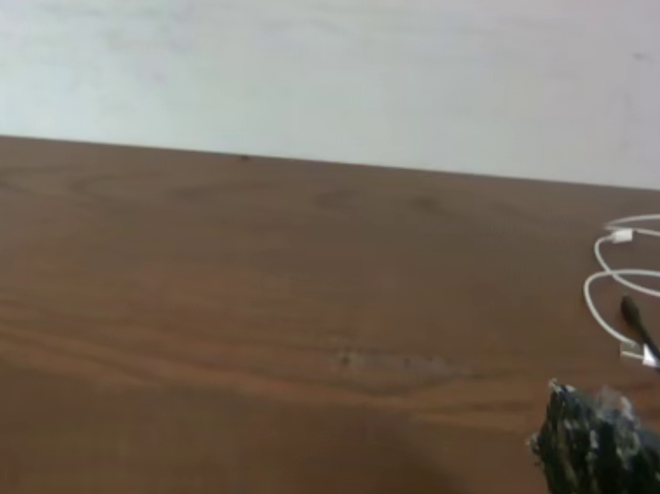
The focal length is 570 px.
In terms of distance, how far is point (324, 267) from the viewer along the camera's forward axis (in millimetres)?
447

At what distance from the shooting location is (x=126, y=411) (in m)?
0.300

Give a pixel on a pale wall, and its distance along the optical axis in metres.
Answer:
(251, 28), 0.552 metres

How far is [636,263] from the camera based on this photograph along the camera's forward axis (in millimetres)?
502

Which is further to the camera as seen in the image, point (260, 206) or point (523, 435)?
point (260, 206)

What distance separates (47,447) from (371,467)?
0.167m

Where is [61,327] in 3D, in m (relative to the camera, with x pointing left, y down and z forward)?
(0.175, 0.053, 0.348)

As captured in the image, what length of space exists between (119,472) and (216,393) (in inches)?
2.79

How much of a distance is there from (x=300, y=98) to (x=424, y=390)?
352 mm

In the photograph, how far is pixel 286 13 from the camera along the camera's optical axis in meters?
0.545

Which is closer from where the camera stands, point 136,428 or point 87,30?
point 136,428

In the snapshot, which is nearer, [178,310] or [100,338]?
[100,338]

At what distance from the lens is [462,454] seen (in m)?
0.308

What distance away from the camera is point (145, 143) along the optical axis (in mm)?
611

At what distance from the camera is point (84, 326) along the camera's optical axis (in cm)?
35.2

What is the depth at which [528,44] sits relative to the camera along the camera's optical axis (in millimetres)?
565

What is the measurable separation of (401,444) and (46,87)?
0.519m

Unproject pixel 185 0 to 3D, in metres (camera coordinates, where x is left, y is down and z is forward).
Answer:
(0.141, -0.241, 0.537)
